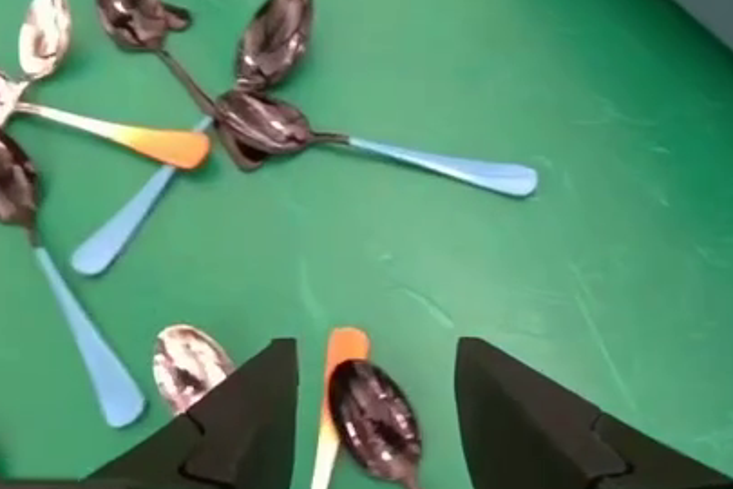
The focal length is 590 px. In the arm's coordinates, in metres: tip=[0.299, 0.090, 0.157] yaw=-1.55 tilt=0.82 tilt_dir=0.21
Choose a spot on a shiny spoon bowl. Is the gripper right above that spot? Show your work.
Shiny spoon bowl: pixel (379, 422)
Where the gripper would land: (414, 466)
Gap right in the image ~ -0.014 m
Gap up in the image ~ 0.016 m
Image right, in the arm's axes = (cos(yaw), sin(yaw)) = (cos(-1.55), sin(-1.55)) = (0.021, -1.000)
Image up, in the arm's axes = (-sin(yaw), cos(yaw)) = (1.000, 0.021)
Move = gap right * image right + gap up * image up = -0.014 * (0.021, -1.000) + 0.016 * (1.000, 0.021) = (0.016, 0.014) m
Target = tip + move = (0.299, 0.090) + (0.016, 0.014) = (0.315, 0.104) m
Length of the move = sqrt(0.016**2 + 0.014**2) = 0.021 m
Lined up (within 0.02 m)? 0.021 >= 0.02, so no
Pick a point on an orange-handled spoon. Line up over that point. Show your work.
Orange-handled spoon: pixel (348, 345)
Where the gripper would land: (414, 466)
Gap right in the image ~ -0.027 m
Gap up in the image ~ 0.055 m
Image right, in the arm's axes = (cos(yaw), sin(yaw)) = (cos(-1.55), sin(-1.55)) = (0.021, -1.000)
Image up, in the arm's axes = (-sin(yaw), cos(yaw)) = (1.000, 0.021)
Move = gap right * image right + gap up * image up = -0.027 * (0.021, -1.000) + 0.055 * (1.000, 0.021) = (0.054, 0.028) m
Target = tip + move = (0.299, 0.090) + (0.054, 0.028) = (0.353, 0.118) m
Length of the move = sqrt(0.054**2 + 0.028**2) = 0.061 m
Lined up before the move (within 0.02 m)? 0.061 >= 0.02, so no
